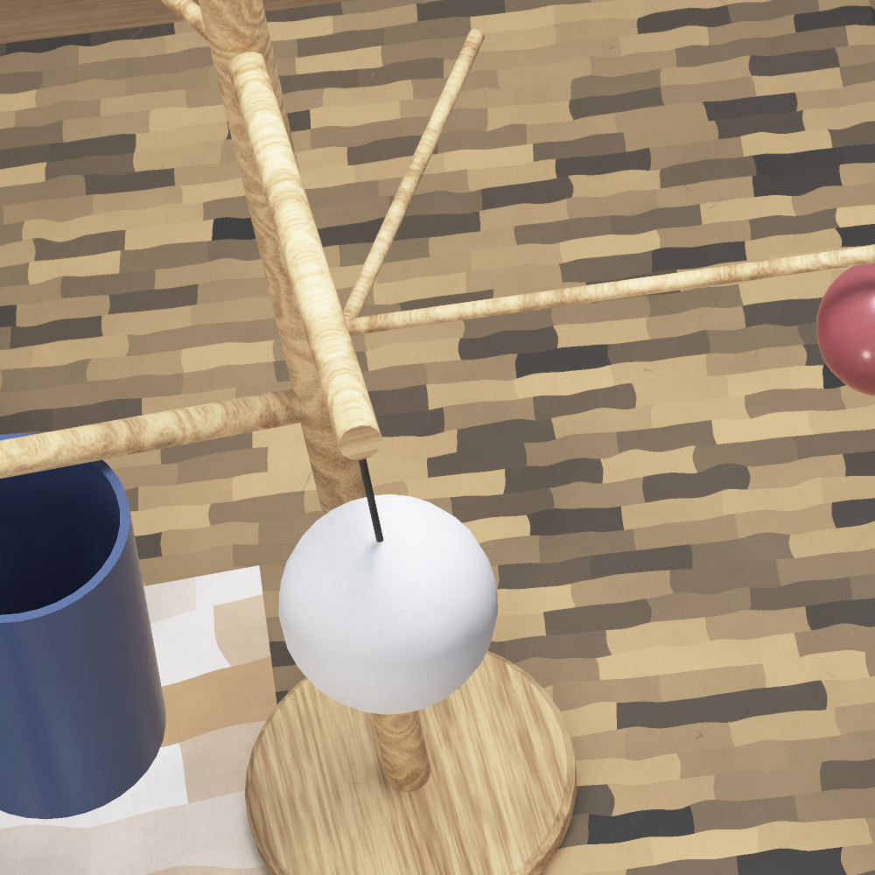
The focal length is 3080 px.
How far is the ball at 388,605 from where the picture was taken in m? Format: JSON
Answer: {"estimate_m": 0.77}
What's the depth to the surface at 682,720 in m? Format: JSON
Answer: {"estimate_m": 1.19}
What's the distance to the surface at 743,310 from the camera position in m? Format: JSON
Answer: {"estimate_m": 1.31}
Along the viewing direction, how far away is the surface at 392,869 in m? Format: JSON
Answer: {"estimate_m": 1.15}
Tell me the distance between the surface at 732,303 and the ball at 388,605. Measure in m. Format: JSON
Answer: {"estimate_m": 0.57}
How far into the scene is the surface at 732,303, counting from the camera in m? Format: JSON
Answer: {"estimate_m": 1.32}
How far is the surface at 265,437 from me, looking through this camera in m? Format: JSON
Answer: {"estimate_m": 1.30}
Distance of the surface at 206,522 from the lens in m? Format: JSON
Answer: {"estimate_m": 1.28}
